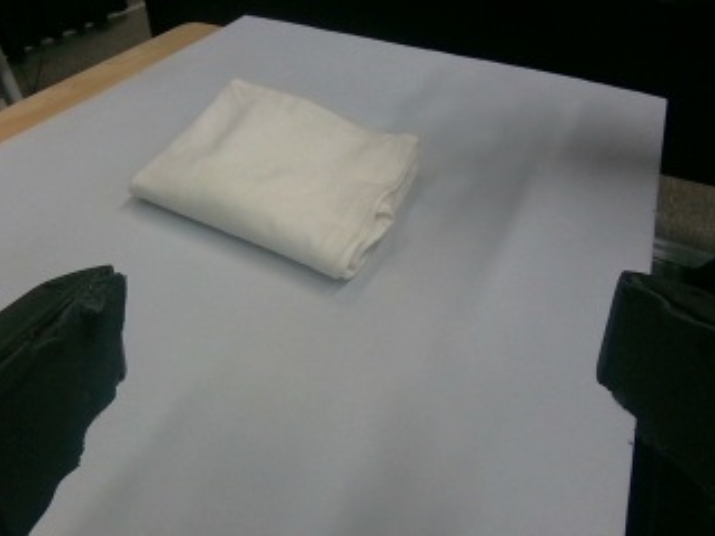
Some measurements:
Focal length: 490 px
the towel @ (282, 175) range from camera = 32.6 centimetres
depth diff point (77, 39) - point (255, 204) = 179.1 centimetres
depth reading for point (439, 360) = 26.5 centimetres
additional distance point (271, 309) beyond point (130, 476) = 7.4 centimetres
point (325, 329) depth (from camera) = 27.4 centimetres
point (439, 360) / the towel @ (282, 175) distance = 15.9 centimetres
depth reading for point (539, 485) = 22.2 centimetres
